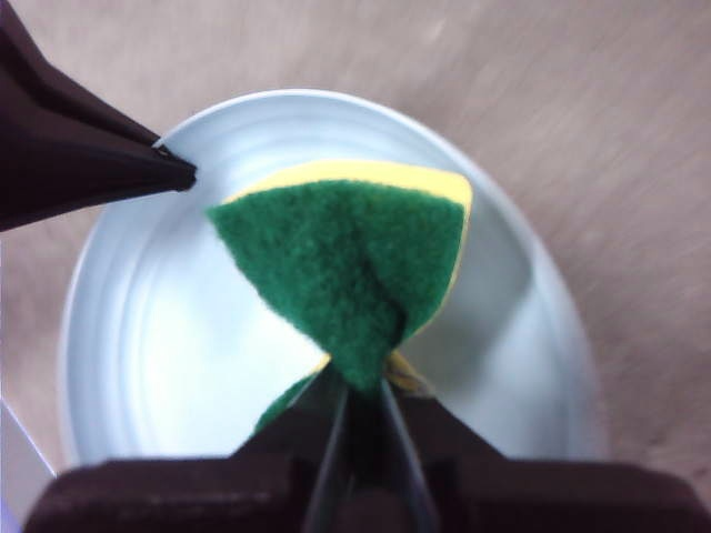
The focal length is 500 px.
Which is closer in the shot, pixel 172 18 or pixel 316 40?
pixel 316 40

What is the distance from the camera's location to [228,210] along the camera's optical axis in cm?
12.1

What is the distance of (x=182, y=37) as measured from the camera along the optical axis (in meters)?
0.474

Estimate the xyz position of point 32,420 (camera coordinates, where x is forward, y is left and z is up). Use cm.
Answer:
(32.4, 21.4, -10.0)

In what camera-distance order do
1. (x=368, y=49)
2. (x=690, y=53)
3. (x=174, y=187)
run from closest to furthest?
(x=174, y=187) → (x=690, y=53) → (x=368, y=49)

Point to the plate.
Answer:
(157, 334)

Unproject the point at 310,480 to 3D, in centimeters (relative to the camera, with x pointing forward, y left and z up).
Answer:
(7.0, 0.8, -3.0)

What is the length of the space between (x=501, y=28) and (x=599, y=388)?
0.287 meters

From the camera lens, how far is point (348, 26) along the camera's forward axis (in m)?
0.437

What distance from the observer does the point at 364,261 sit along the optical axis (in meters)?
0.116

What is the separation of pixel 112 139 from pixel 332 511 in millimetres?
173

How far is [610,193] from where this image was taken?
1.078 feet

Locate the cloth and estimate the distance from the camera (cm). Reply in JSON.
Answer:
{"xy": [346, 261], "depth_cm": 11.3}

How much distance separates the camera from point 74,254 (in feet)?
1.284

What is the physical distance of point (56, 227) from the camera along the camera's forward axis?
0.408m

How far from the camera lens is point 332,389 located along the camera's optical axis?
104 mm

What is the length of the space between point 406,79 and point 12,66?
288 mm

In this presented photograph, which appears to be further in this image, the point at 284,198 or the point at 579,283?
the point at 579,283

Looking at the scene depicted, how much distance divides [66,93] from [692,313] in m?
0.326
